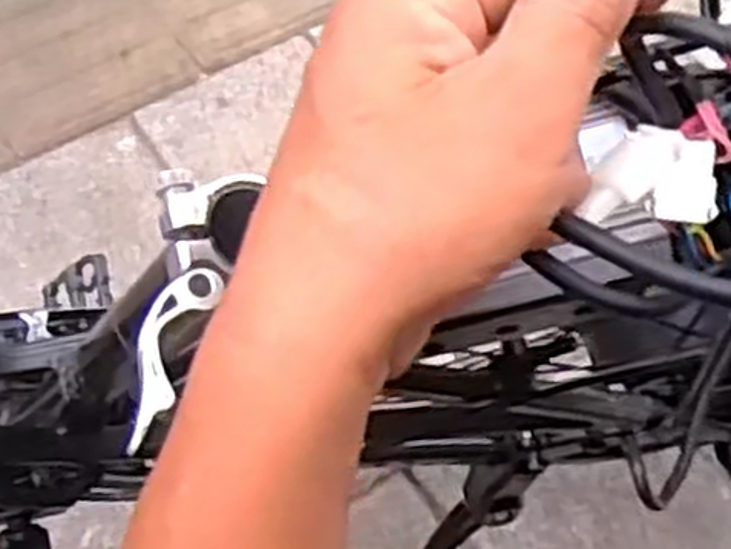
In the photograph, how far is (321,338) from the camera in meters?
0.256

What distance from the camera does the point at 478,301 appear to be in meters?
0.380

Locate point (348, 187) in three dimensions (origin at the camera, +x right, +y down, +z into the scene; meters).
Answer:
(-0.005, -0.021, 0.262)

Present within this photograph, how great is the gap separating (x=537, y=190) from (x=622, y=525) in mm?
838

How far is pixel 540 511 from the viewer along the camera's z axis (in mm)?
1040

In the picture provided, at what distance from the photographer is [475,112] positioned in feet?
0.860

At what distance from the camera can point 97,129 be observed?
117.8 cm

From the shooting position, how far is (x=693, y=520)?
3.465ft

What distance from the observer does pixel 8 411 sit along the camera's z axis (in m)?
0.628

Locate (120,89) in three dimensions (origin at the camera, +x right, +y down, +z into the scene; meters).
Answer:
(-0.286, -0.218, 1.211)

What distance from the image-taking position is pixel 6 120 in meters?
1.171

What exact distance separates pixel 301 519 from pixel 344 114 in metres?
0.102

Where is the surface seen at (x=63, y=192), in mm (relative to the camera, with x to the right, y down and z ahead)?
(-331, -90, 1129)

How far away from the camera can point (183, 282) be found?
0.346 metres

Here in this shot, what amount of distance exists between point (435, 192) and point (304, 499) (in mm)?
82
